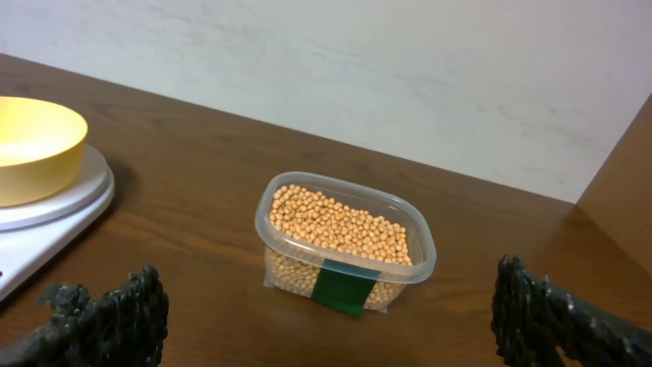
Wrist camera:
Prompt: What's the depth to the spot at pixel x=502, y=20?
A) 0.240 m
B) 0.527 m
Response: B)

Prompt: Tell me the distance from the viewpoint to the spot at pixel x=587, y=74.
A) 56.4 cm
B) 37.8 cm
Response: A)

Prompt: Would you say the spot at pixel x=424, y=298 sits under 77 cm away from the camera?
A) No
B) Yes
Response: B)

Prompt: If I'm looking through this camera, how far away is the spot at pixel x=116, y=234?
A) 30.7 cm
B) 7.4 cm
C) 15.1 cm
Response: A)

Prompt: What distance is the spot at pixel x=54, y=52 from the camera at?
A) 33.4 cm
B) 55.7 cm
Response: B)

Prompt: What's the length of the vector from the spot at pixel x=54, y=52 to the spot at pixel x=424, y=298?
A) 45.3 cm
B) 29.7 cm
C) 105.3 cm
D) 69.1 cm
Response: D)

